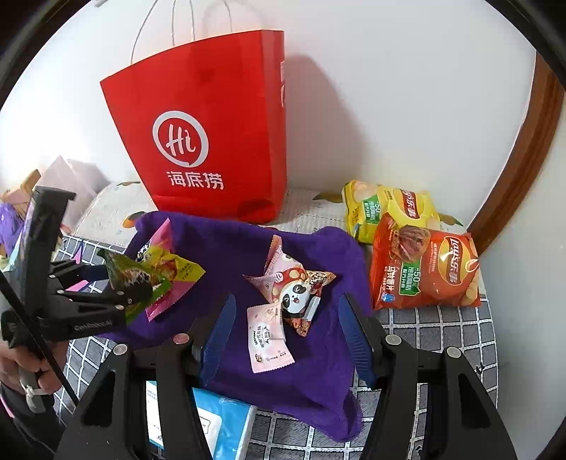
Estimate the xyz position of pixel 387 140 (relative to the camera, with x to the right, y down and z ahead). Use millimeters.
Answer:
(165, -166, 305)

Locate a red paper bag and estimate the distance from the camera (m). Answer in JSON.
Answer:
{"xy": [212, 134], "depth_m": 0.212}

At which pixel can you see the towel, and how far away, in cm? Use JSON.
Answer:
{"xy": [318, 371], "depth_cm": 20.3}

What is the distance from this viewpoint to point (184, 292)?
250 millimetres

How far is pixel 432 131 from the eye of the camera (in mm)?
269

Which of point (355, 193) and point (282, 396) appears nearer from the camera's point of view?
point (282, 396)

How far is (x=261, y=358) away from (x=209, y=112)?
0.267 metres

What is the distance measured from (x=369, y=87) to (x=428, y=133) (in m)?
0.128

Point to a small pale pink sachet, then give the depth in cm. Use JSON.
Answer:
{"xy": [265, 335], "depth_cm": 21.2}

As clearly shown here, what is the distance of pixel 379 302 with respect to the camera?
0.236 meters

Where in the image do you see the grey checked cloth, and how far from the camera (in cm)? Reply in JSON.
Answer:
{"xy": [442, 333], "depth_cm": 22.4}

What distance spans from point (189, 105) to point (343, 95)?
21.5cm

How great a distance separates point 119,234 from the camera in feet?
1.086

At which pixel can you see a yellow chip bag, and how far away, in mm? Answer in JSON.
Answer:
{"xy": [385, 209], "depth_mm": 288}

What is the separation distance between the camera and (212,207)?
31.2 centimetres

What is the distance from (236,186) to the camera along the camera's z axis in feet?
0.892

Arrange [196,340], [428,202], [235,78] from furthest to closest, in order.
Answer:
[428,202] > [235,78] > [196,340]

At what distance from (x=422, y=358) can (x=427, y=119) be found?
354 millimetres

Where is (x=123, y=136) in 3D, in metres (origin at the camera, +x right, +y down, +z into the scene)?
(-0.233, -0.148, 0.216)

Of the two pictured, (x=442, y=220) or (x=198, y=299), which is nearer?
(x=198, y=299)

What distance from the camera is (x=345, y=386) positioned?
17.2 centimetres

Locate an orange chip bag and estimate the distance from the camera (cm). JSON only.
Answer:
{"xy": [424, 268], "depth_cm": 23.1}

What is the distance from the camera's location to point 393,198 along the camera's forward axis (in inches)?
11.70
